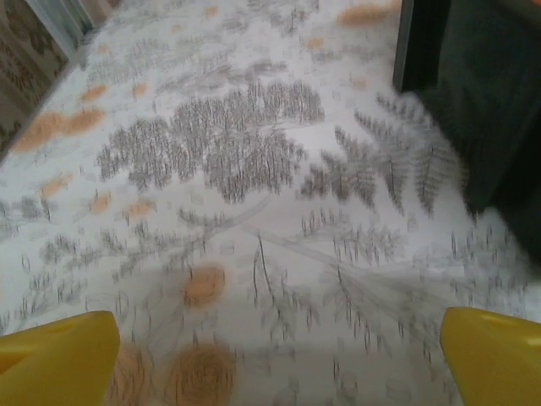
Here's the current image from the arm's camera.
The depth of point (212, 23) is 12.5 inches.
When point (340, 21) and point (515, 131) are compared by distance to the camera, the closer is point (515, 131).
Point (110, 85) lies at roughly 11.1 inches from the camera.
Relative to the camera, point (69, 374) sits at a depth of 2.9 inches.
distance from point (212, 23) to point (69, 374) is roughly 12.8 inches
